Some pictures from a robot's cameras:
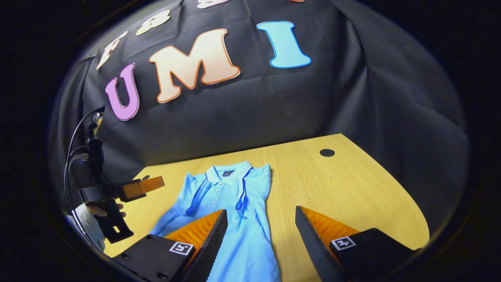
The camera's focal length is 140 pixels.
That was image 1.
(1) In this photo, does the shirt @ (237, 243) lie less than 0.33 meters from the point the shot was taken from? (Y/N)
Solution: Y
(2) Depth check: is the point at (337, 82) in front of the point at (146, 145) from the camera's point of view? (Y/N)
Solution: Y
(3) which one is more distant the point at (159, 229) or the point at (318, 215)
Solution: point at (159, 229)
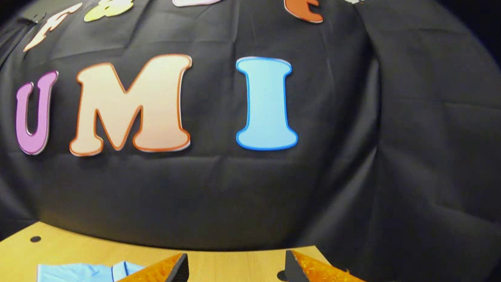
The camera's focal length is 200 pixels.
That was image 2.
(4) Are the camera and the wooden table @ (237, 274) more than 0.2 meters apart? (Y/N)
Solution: Y
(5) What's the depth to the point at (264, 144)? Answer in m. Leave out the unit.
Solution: 0.505
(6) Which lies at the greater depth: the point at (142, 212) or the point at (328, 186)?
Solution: point at (328, 186)
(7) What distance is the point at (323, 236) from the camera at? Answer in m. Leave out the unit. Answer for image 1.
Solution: 0.070
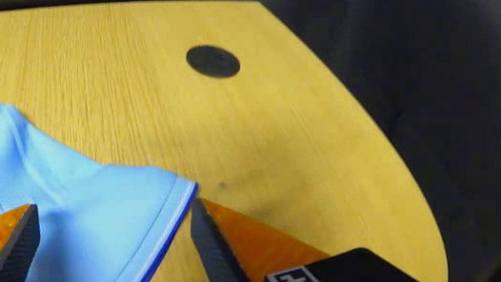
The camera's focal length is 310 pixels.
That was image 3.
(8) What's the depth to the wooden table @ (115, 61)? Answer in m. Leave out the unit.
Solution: 0.230
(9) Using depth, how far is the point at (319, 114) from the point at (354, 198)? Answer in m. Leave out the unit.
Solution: 0.091
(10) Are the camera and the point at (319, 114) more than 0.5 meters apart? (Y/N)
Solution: N
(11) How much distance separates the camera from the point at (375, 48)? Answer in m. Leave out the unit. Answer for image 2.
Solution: 0.654
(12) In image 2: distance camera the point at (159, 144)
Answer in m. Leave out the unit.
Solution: 0.441
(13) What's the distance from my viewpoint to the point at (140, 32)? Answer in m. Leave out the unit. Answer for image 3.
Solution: 0.270
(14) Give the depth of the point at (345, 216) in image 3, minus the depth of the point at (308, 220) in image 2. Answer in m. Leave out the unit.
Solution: -0.353
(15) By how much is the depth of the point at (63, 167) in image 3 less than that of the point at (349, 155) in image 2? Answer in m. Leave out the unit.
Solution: 0.427
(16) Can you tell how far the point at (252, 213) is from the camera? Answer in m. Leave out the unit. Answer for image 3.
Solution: 0.186
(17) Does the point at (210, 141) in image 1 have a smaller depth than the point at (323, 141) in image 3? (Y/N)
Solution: N
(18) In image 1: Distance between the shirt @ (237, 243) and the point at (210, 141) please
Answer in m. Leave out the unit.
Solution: 0.459
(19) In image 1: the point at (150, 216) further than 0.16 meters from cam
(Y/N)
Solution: Y
